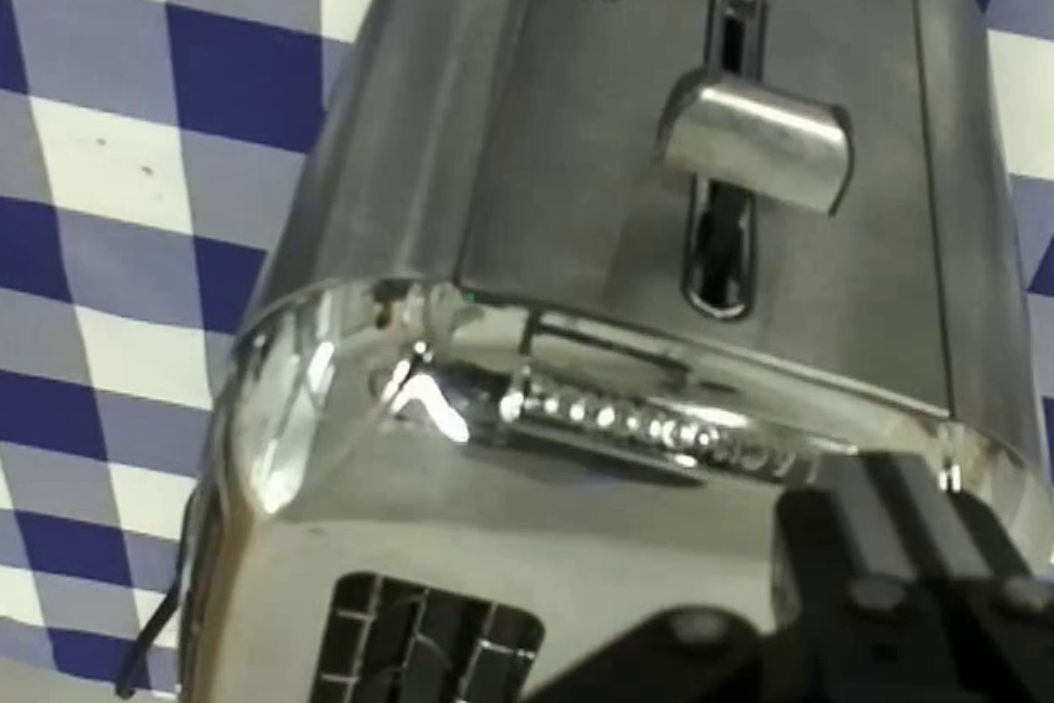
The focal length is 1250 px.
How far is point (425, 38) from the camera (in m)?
0.235
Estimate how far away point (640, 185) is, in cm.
21.0
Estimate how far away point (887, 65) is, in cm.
25.2
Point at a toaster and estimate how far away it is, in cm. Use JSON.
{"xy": [643, 284], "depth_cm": 19.7}
